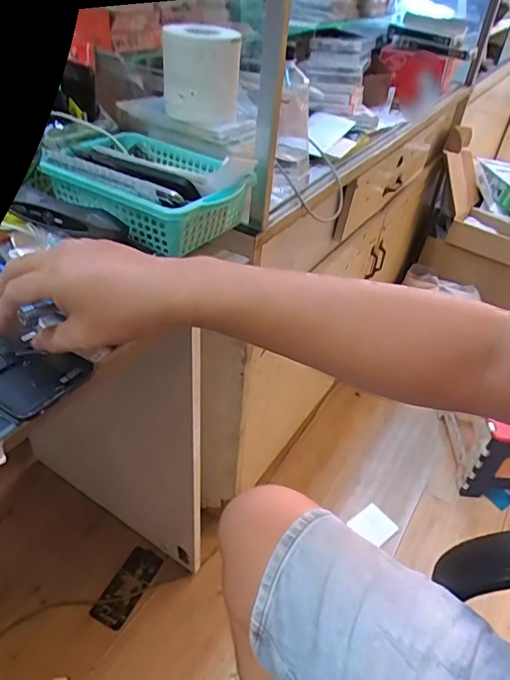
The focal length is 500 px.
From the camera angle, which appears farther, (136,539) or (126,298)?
(136,539)

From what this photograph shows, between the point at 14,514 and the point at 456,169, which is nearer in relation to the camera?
the point at 14,514

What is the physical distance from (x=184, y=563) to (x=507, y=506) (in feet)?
2.556

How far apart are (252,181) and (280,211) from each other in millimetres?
151

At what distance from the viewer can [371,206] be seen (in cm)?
108.5

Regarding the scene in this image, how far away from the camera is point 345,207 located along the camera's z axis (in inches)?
38.58

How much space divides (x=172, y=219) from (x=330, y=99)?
0.655m

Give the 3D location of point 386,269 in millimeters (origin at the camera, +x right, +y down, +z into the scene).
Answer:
(353, -191, 1352)

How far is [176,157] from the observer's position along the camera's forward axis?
0.680m

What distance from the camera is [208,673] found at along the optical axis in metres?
0.882

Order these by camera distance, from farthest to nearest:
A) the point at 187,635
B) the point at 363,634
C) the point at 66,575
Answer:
1. the point at 66,575
2. the point at 187,635
3. the point at 363,634

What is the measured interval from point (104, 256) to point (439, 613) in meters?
0.406

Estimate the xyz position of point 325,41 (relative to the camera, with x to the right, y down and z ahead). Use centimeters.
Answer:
(15.3, -65.0, 109.6)

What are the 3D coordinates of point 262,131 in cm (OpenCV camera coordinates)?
(1.0, -25.8, 62.1)

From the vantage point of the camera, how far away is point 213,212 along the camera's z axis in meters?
0.569

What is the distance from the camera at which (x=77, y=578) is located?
102.1 centimetres

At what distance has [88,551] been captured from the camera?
1064 mm

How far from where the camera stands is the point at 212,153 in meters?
0.686

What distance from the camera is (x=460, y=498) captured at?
1.224m

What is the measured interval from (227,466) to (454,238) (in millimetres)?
1057

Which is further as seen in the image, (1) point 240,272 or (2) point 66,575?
(2) point 66,575

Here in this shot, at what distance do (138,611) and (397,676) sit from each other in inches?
28.33

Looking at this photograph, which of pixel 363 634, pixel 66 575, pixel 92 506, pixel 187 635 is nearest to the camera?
pixel 363 634
